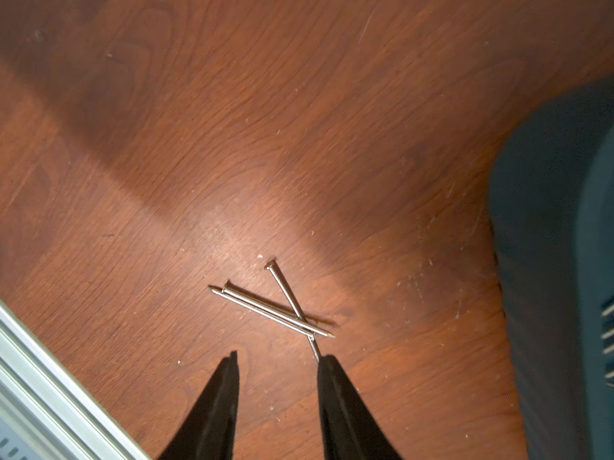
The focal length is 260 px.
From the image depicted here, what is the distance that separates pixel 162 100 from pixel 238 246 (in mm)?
125

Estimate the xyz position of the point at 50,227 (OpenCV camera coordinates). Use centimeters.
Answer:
(-22.9, -0.2, 21.0)

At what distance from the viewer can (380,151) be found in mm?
201

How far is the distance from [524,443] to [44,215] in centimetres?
45.2

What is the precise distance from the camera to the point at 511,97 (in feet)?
0.633

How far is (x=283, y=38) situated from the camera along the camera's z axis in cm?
18.9

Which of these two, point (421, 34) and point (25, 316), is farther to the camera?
point (25, 316)

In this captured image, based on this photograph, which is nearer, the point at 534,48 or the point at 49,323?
the point at 534,48

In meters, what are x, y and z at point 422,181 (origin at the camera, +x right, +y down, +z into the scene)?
(0.087, -0.035, 0.205)

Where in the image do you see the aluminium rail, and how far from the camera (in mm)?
[4,338], 219 mm

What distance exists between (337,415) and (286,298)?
14.3 cm

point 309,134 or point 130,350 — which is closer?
point 309,134

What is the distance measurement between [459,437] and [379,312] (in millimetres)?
124

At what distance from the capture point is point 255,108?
197 millimetres

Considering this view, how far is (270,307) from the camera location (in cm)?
21.8

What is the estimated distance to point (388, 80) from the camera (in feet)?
0.627

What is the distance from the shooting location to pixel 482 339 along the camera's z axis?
0.737 feet

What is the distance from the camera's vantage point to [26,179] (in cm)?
20.4
